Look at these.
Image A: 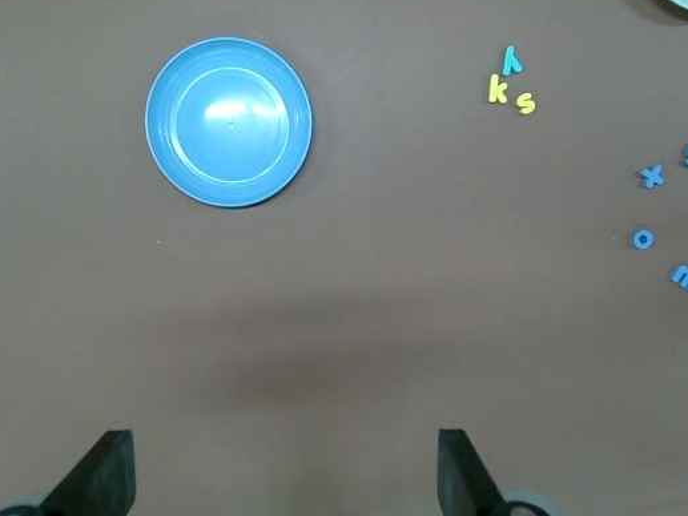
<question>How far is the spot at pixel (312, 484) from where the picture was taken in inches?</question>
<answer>28</answer>
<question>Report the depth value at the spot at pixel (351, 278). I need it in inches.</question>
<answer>26</answer>
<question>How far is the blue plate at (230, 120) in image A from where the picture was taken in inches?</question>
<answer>24</answer>
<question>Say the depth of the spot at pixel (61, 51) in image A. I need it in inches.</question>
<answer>24</answer>
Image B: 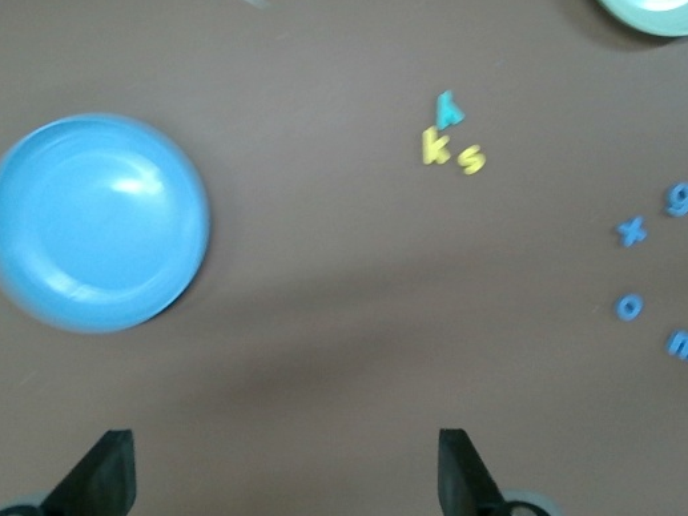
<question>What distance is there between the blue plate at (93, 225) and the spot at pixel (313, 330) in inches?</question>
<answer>9</answer>
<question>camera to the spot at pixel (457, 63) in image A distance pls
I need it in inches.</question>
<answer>25</answer>
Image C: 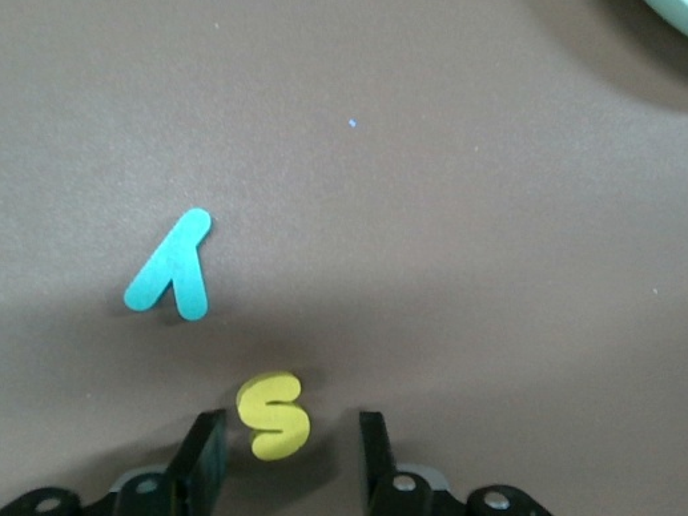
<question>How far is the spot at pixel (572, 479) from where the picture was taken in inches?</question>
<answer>7</answer>
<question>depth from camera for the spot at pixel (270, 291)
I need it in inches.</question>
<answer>6</answer>
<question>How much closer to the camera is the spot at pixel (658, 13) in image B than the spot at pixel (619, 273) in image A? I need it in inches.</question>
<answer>7</answer>
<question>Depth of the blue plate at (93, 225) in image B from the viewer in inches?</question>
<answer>19</answer>
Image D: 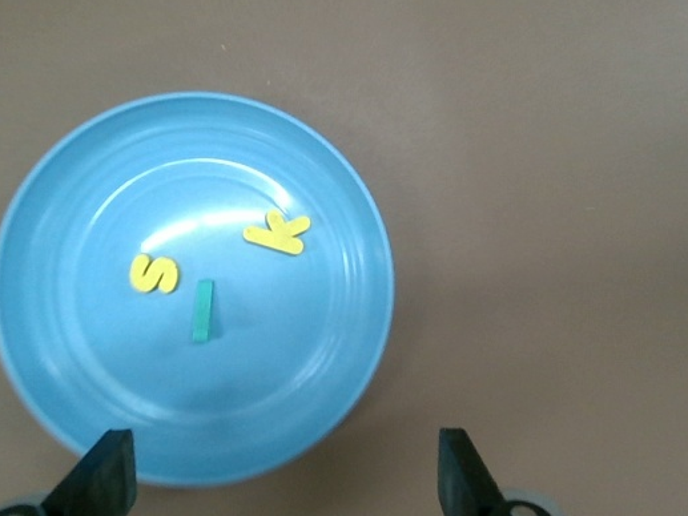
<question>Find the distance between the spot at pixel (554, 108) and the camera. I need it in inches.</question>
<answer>12</answer>
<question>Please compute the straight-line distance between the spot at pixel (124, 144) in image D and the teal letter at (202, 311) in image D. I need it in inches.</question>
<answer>4</answer>
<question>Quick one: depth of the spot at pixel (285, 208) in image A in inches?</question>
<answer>25</answer>
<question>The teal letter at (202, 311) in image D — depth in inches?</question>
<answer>10</answer>
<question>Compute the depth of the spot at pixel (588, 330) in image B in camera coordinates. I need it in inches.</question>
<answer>22</answer>
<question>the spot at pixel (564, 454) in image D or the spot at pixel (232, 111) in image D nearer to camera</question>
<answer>spot at pixel (232, 111) in image D</answer>
